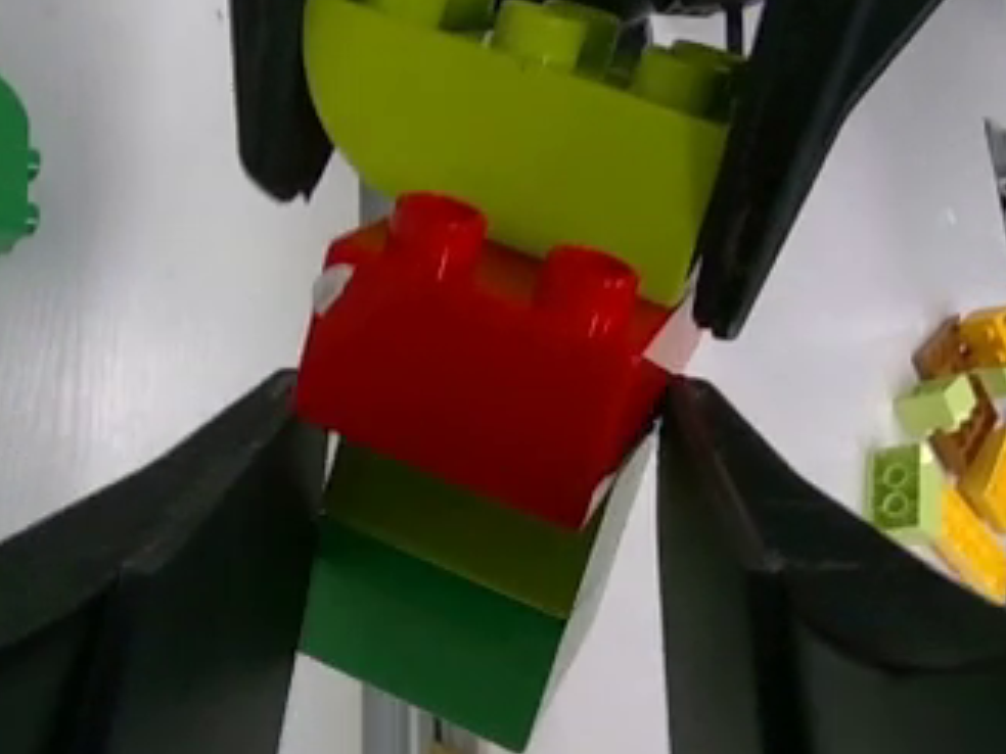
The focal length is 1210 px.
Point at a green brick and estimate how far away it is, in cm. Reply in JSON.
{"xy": [513, 111], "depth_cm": 12.4}
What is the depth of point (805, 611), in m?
0.077
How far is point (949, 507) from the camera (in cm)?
65.2
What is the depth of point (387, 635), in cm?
13.7
